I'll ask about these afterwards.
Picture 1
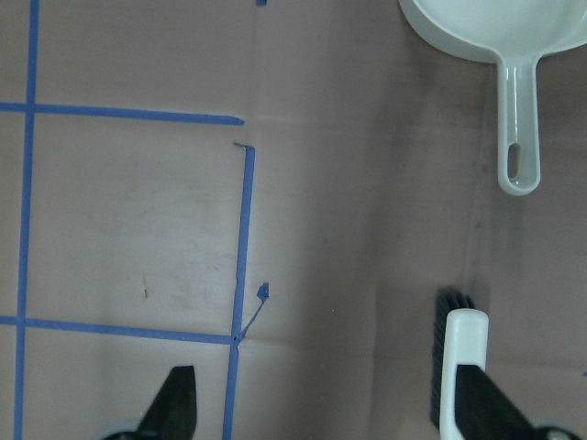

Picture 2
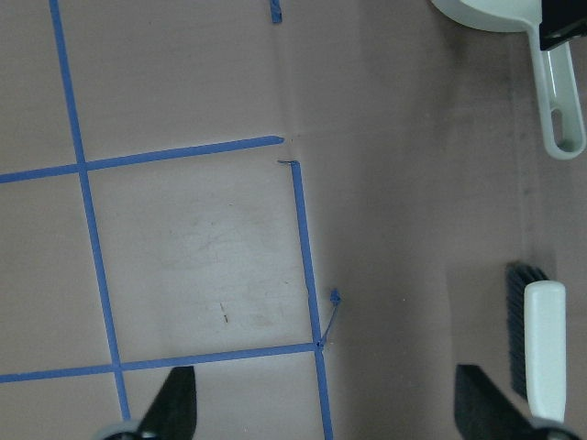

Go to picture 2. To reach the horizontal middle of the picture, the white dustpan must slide left.
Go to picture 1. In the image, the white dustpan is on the right.
